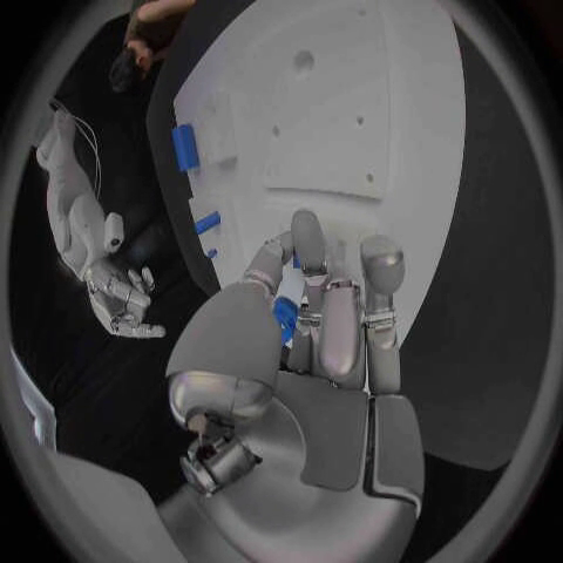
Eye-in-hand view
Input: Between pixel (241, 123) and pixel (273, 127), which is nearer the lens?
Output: pixel (273, 127)
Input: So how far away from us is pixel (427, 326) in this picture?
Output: 11.5cm
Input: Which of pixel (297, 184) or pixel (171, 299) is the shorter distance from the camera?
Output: pixel (297, 184)
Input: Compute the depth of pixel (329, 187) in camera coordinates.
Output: 10.9cm
